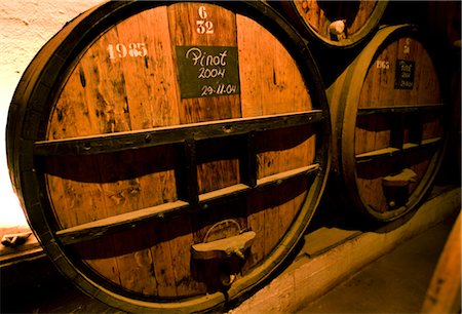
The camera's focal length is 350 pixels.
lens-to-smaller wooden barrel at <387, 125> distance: 2.6 m
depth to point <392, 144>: 2.7 m
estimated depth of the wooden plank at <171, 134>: 1.6 m
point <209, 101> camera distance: 1.7 m
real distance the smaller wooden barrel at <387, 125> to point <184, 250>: 1.8 m
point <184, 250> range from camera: 1.8 m
